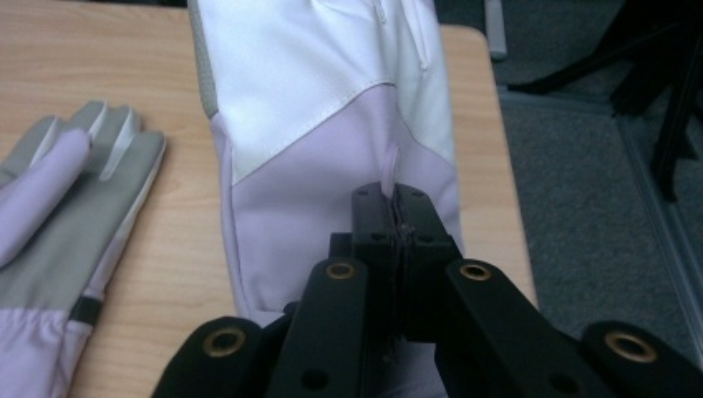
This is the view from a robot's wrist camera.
Is the cloth at (332, 141) nearer to the camera than point (45, 307), or the other way round? Format: JSON
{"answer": "cloth at (332, 141)"}
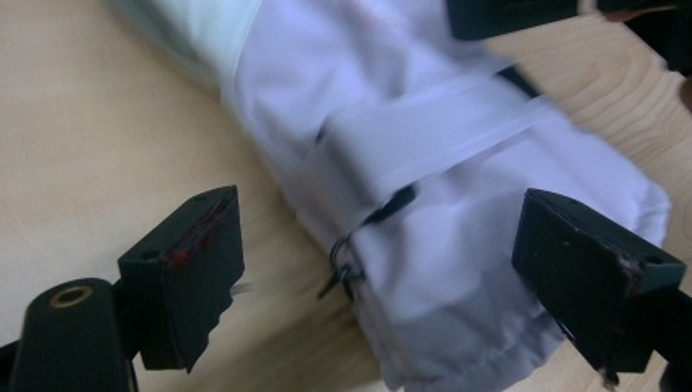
Is the stitched cuff strap at (441, 136) nearer to the camera than point (545, 90), or the other way round? Format: JSON
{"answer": "stitched cuff strap at (441, 136)"}
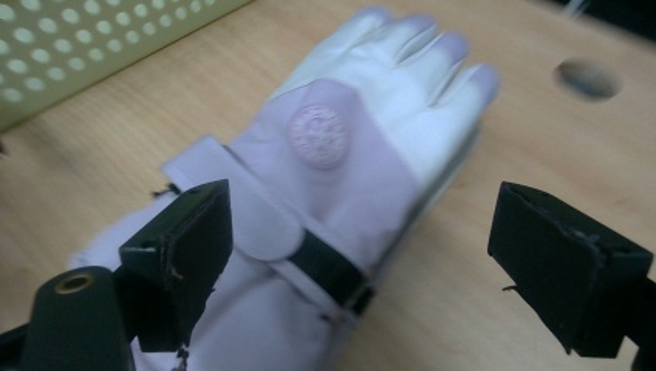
Is point (359, 70) nearer to the camera than point (259, 96), or the other way round? Format: JSON
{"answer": "point (359, 70)"}
